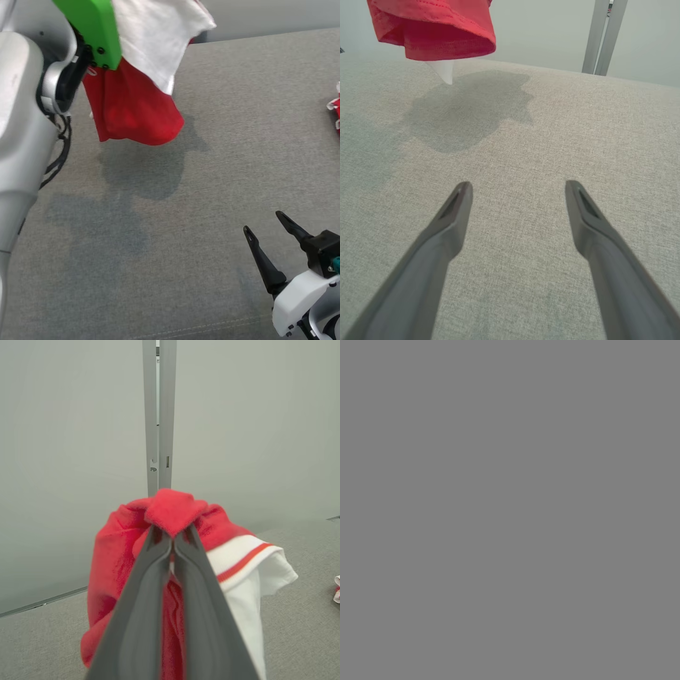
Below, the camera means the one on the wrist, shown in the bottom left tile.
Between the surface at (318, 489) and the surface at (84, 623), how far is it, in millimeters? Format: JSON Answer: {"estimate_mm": 1055}
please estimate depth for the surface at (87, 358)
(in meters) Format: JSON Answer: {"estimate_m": 0.451}
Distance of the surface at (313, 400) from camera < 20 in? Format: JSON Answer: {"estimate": false}
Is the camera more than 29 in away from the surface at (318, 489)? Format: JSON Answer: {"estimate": true}
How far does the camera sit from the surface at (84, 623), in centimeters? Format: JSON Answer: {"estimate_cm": 39.2}
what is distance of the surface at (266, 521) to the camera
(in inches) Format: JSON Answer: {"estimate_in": 39.5}
